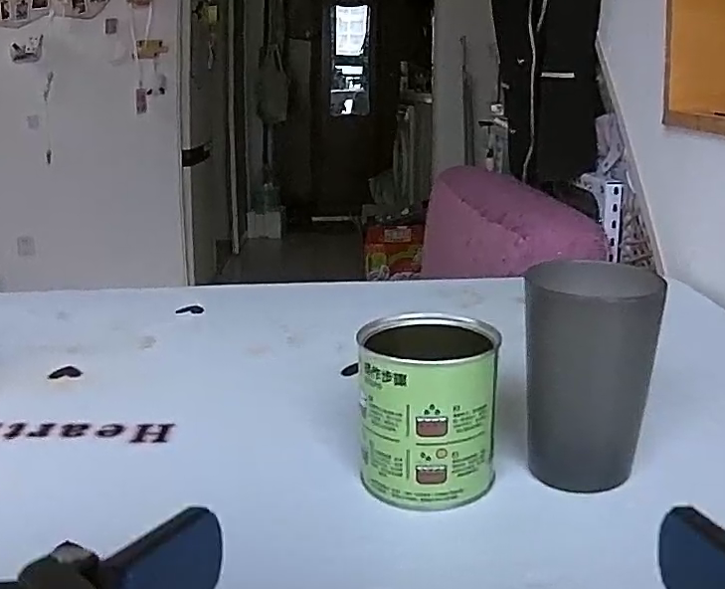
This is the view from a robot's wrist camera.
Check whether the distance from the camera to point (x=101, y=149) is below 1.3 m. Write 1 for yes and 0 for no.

0

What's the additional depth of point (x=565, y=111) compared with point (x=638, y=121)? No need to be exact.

0.2 m

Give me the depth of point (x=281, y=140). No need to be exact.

4.5 m

